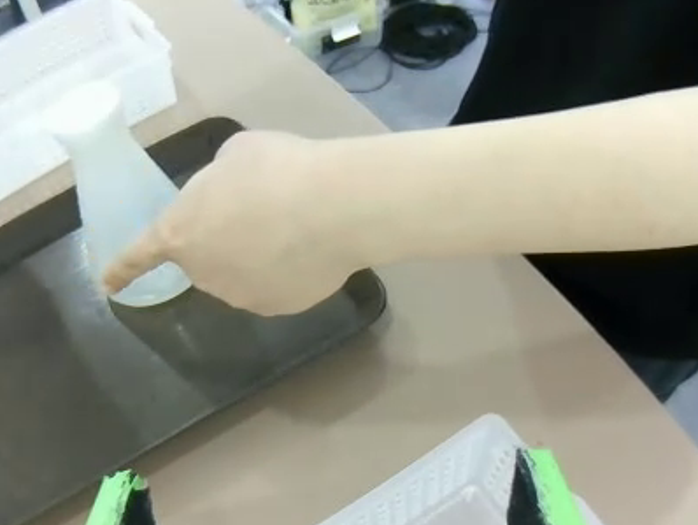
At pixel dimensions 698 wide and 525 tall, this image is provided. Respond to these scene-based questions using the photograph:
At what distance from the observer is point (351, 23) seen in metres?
2.03

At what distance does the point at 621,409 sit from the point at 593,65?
0.25m

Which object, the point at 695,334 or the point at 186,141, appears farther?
the point at 186,141

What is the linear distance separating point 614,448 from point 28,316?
0.48 meters

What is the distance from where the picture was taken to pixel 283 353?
460 mm

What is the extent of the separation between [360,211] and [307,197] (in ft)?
0.08

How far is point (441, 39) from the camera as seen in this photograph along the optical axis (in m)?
2.12

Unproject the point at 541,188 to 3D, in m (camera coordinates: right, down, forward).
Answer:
(0.081, -0.032, 0.258)

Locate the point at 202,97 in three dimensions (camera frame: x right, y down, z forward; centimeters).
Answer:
(-15.7, -18.2, 66.6)

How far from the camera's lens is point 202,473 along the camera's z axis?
41.0 cm

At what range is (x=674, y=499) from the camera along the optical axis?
0.37m

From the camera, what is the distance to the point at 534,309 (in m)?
0.47

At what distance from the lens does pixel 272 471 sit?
40.9 cm

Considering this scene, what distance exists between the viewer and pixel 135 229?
438 mm

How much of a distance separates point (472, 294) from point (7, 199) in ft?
1.55

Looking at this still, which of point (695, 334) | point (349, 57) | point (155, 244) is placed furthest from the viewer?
point (349, 57)

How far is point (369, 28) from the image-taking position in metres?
2.08

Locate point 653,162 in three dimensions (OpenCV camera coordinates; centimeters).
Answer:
(13.2, -4.6, 25.3)

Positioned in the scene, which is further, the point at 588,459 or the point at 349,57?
the point at 349,57

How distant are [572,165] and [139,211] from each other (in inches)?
11.78

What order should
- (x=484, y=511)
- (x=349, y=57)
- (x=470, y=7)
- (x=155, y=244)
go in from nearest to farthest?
(x=155, y=244) < (x=484, y=511) < (x=349, y=57) < (x=470, y=7)

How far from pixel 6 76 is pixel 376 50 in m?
1.61
